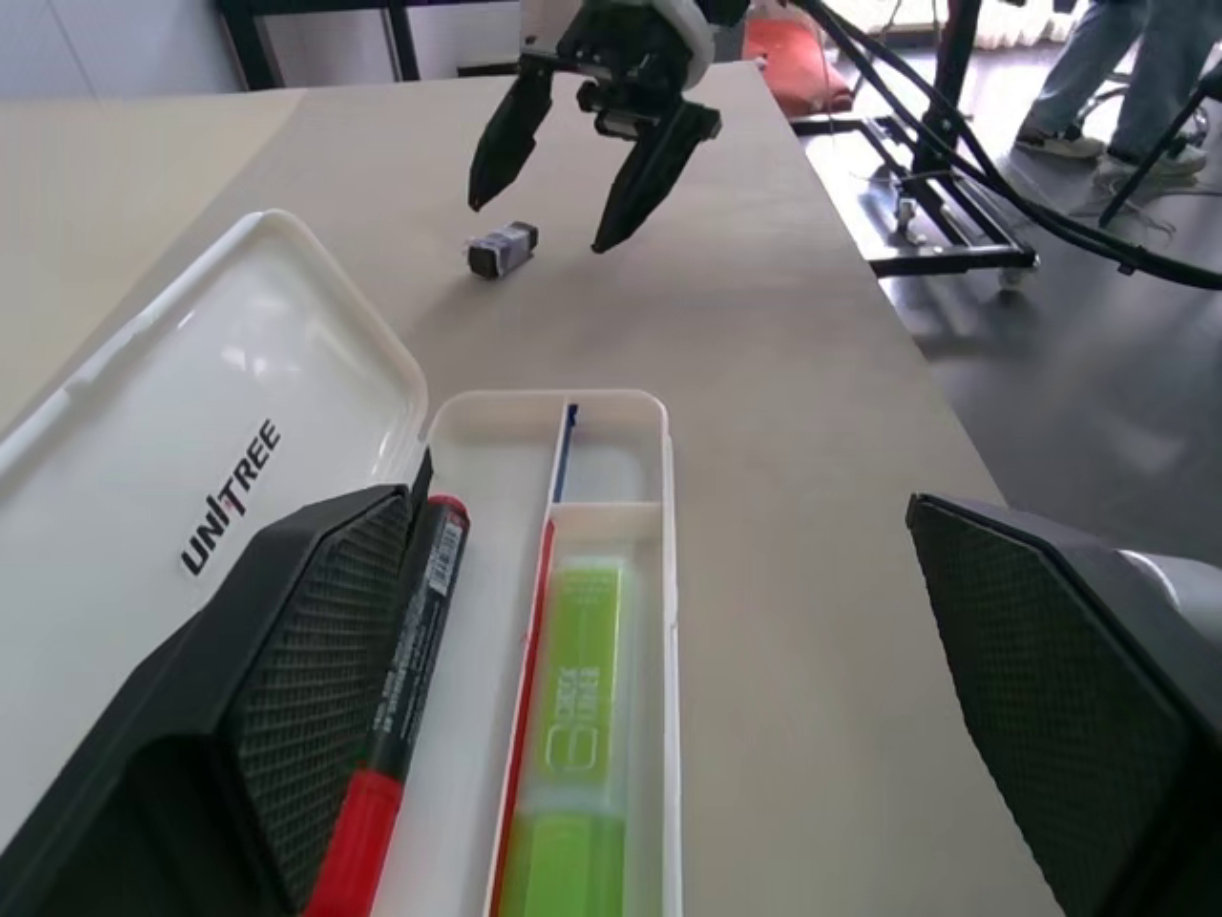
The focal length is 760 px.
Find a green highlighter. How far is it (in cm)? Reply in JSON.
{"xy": [566, 835], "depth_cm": 15.9}
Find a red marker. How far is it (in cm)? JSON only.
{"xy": [346, 887], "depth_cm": 15.8}
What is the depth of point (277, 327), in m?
0.228
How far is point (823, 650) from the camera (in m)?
0.214
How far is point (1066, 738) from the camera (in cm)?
6.8
